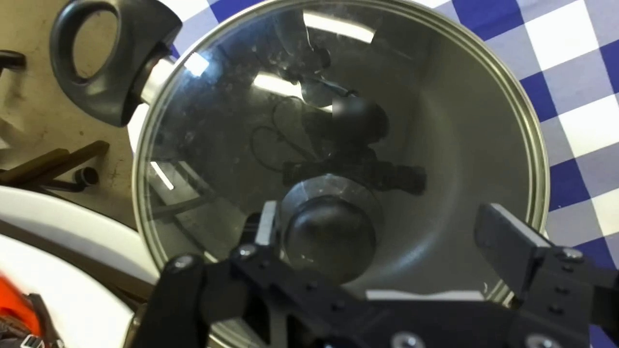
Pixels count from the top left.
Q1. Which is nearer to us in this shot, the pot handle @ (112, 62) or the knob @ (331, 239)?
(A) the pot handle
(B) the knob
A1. B

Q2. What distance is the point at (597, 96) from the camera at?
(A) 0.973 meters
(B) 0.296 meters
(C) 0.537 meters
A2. B

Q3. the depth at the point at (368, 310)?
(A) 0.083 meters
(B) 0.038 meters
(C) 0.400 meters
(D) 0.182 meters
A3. A

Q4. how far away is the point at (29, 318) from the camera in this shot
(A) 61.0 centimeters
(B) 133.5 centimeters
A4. A

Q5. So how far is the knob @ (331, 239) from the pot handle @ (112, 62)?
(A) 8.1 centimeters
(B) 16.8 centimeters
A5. B

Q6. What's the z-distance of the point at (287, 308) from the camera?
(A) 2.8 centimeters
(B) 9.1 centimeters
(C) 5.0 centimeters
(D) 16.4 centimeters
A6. B

